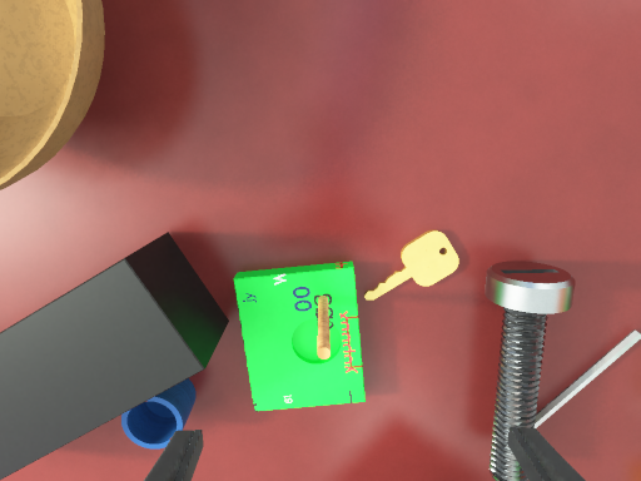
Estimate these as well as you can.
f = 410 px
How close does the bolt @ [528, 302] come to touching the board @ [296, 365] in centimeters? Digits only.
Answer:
6.3
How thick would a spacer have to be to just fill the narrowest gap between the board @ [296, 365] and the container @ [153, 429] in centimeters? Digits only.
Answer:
3.4
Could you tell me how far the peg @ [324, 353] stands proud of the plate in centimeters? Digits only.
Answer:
5.4
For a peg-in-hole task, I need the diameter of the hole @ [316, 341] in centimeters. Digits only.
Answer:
2.6
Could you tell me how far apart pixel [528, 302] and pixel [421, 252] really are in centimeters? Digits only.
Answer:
5.4
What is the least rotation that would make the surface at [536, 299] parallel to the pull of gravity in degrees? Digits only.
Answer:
74
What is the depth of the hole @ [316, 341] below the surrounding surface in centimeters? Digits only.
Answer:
0.4
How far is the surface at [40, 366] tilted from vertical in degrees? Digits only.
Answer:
90
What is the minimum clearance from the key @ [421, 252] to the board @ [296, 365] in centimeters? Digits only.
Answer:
0.4
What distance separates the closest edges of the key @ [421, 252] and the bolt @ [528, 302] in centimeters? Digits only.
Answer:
1.4
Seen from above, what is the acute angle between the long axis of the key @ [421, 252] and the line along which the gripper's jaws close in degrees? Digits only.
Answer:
33
